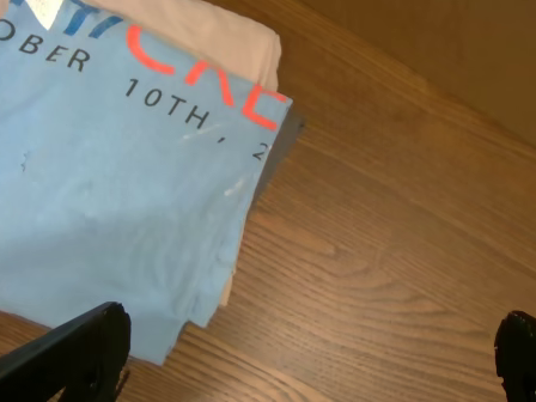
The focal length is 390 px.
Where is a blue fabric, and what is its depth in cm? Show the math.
Pixel: (92, 193)
Edges: (38, 322), (127, 45)
Span in the image = √((127 - 38)² + (322 - 45)²) = 291 px
True span ≈ 20.0 cm
Distance = focal length · true span / span in the image = 390 · 20.0 / 291 = 26.8 cm
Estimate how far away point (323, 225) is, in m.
0.387
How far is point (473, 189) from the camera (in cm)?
45.7
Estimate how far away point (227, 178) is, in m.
0.289
